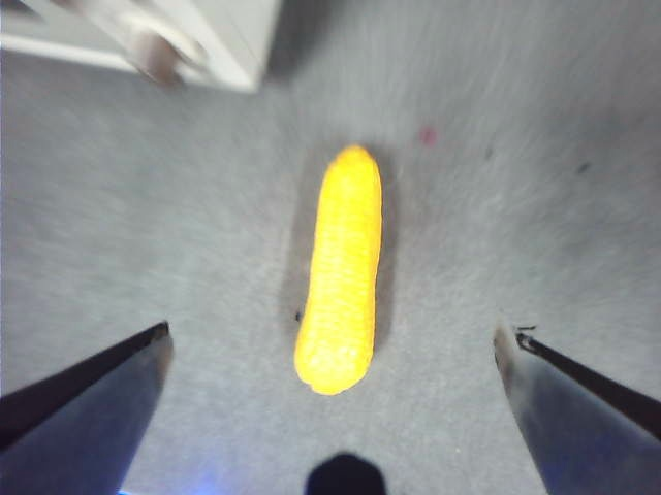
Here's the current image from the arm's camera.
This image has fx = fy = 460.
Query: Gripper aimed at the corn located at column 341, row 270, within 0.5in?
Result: no
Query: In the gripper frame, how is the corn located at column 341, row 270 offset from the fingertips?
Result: right 0.1in, down 1.2in, forward 4.4in
